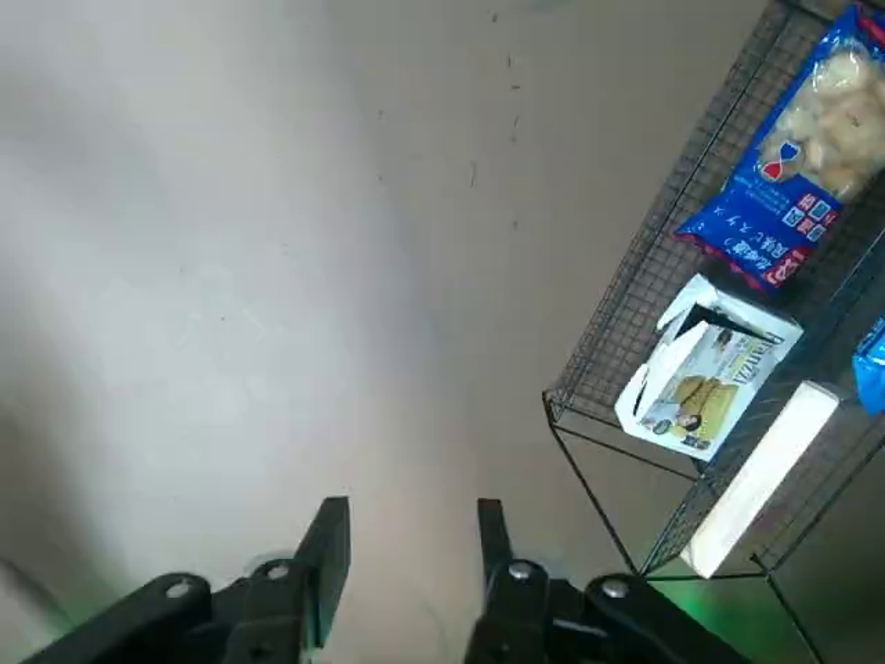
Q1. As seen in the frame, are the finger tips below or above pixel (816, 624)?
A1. above

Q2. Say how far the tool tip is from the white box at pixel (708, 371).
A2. 401 mm

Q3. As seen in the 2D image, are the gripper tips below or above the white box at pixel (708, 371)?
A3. below

